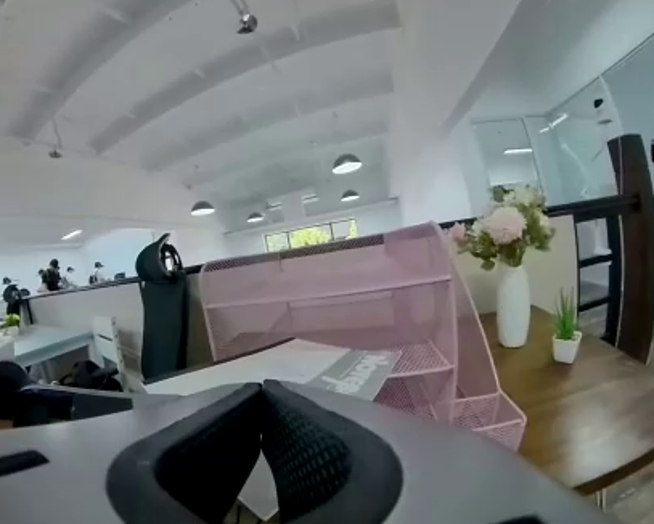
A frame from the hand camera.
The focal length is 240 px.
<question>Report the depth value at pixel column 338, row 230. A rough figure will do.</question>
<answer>6.25 metres</answer>
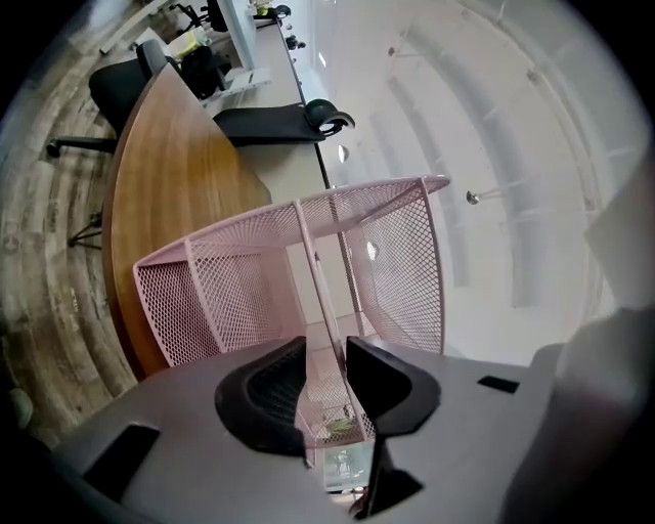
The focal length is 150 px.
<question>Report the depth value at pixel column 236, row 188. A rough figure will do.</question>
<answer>0.32 metres</answer>
